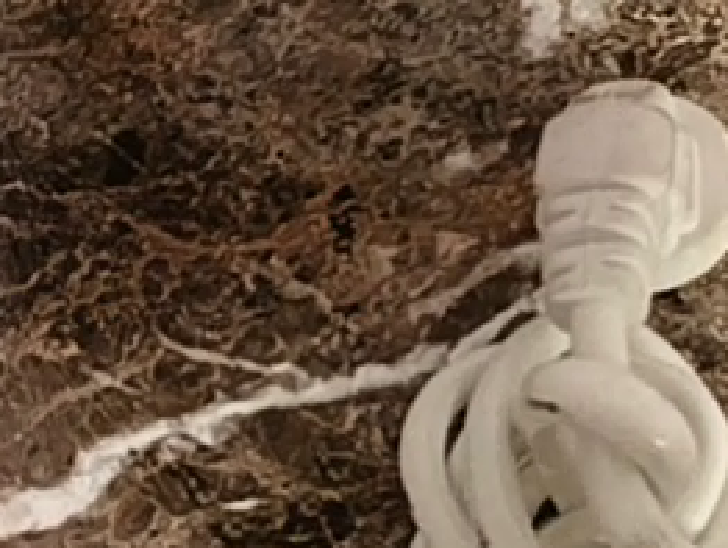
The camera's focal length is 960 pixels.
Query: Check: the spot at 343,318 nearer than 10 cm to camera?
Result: no
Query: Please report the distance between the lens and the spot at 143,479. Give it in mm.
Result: ~162 mm
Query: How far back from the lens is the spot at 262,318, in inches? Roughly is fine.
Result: ~6 in
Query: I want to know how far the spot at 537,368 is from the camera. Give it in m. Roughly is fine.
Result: ~0.12 m
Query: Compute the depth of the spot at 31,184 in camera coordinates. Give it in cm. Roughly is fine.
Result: ~16 cm
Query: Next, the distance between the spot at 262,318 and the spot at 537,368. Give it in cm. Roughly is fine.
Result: ~6 cm
